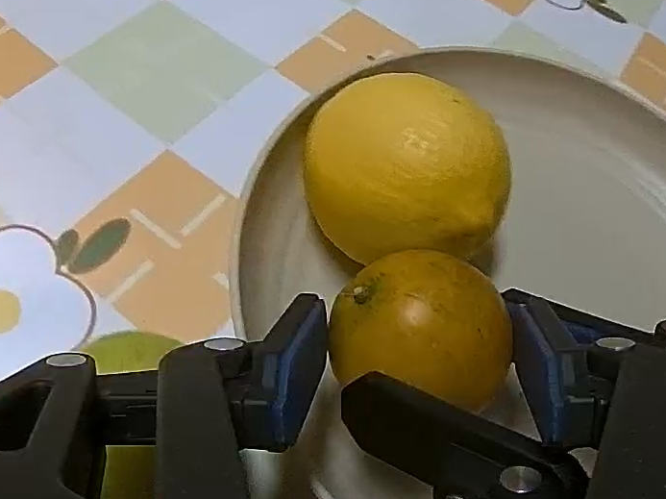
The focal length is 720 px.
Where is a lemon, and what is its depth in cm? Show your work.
Location: (404, 159)
Edges: (304, 173), (508, 159)
Apparent size = sqrt((508 - 304)**2 + (173 - 159)**2) = 204 px
Actual size ~ 5.6 cm
Distance = focal length * actual size / apparent size = 720 * 5.6 / 204 = 19.8 cm
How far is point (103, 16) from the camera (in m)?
0.26
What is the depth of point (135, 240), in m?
0.20
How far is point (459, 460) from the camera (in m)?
0.13
